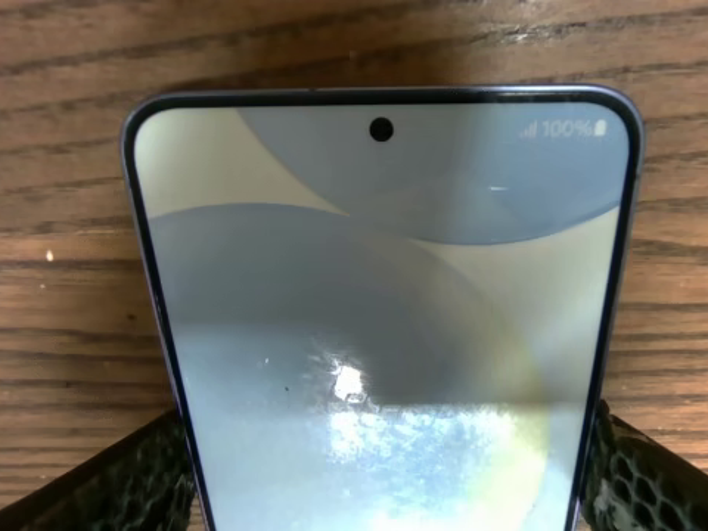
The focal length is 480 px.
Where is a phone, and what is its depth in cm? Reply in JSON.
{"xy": [385, 226], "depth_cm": 7.3}
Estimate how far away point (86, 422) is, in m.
0.095
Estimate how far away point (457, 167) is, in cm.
7.0
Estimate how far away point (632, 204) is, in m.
0.076
